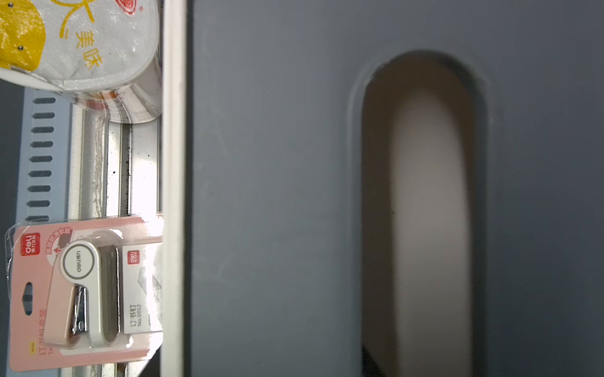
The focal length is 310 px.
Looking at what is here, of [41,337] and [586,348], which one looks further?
[41,337]

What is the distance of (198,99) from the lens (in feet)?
0.227

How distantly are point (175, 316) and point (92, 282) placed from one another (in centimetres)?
16.0

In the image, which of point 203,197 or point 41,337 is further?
point 41,337

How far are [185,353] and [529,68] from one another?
0.104 metres

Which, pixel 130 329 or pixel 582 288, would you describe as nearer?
pixel 582 288

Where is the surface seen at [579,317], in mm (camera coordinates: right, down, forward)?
(67, 30, 90)

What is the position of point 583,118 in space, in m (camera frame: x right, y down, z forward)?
(0.068, -0.016, 0.088)

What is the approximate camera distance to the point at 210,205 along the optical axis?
0.071 metres

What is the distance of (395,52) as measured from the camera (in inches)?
3.05

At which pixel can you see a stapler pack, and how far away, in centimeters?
(85,292), 19.0 centimeters

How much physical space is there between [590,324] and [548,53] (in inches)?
2.50

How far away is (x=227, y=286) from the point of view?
0.073m

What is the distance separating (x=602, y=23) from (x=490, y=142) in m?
0.038

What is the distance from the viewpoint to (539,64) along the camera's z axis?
8.4 cm

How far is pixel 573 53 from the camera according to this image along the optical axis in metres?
0.086

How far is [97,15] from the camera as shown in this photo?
13.9 cm

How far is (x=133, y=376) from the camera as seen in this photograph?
21.6 centimetres
